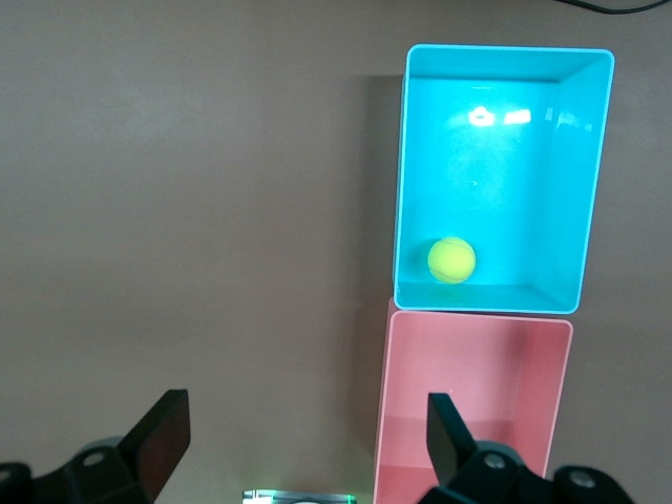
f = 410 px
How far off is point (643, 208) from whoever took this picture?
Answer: 59.5 cm
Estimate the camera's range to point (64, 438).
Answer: 68.6 cm
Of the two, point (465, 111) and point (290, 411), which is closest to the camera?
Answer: Point (465, 111)
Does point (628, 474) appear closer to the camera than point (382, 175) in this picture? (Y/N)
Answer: N
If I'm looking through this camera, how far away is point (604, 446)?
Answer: 67.4 cm
